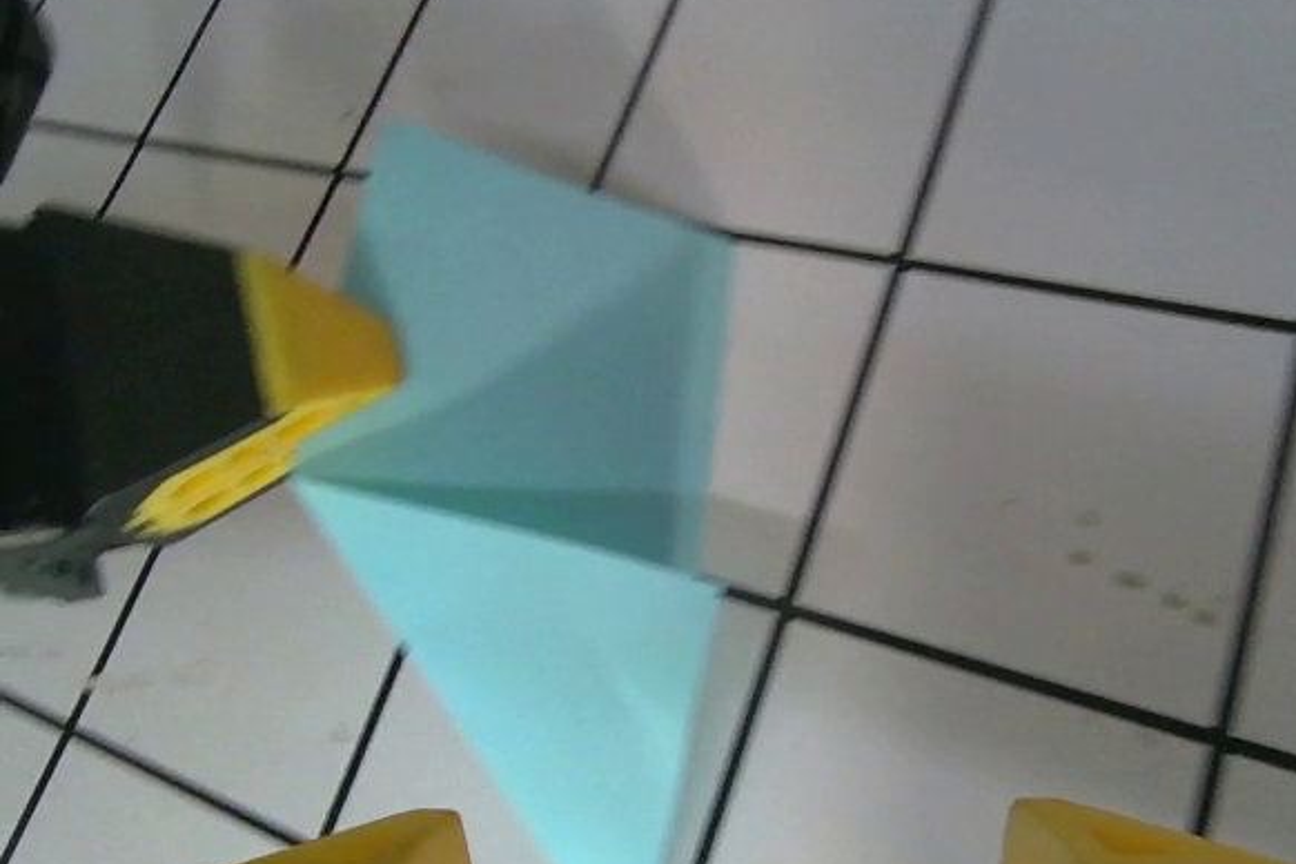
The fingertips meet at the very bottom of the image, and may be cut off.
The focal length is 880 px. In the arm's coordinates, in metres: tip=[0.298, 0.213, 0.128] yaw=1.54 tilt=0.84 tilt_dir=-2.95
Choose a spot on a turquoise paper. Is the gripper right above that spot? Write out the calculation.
Turquoise paper: at (513, 506)
Spot straight below the gripper: (855, 850)
Error right in the image ≈ -0.079 m
Error up in the image ≈ 0.085 m
Image right, in the arm's axes = (cos(yaw), sin(yaw)) = (cos(1.54), sin(1.54)) = (0.031, 1.000)
Image up, in the arm's axes = (-sin(yaw), cos(yaw)) = (-1.000, 0.031)
Move = error right * image right + error up * image up = -0.079 * (0.031, 1.000) + 0.085 * (-1.000, 0.031) = (-0.087, -0.076) m
Goal = tip + move = (0.298, 0.213) + (-0.087, -0.076) = (0.211, 0.137) m
Distance to move = sqrt((-0.087)^2 + (-0.076)^2) = 0.116 m
Lined up (within 0.02 m)? 0.116 >= 0.02, so no
